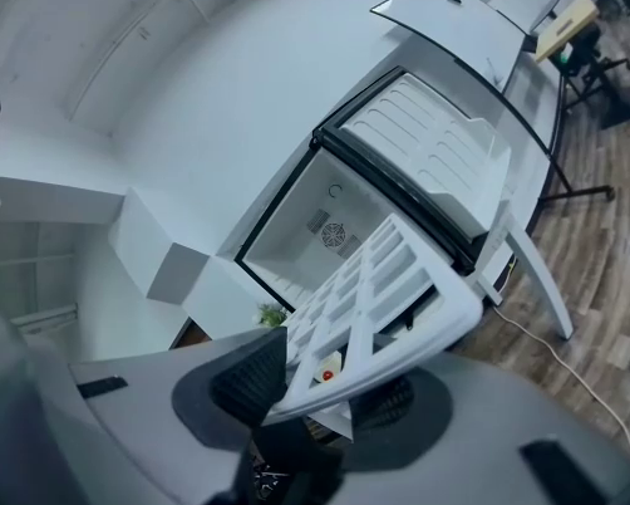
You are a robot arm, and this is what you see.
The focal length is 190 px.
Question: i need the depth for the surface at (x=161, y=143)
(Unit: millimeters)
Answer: It's 893 millimeters away.

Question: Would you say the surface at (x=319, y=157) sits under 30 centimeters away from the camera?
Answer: Nope.

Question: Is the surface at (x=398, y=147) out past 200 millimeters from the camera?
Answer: Yep.

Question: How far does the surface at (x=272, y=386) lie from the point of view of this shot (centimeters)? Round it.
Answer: 9 centimeters.

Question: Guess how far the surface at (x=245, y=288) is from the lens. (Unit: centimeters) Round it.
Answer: 91 centimeters, roughly.

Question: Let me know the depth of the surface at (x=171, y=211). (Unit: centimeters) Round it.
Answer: 90 centimeters, roughly.

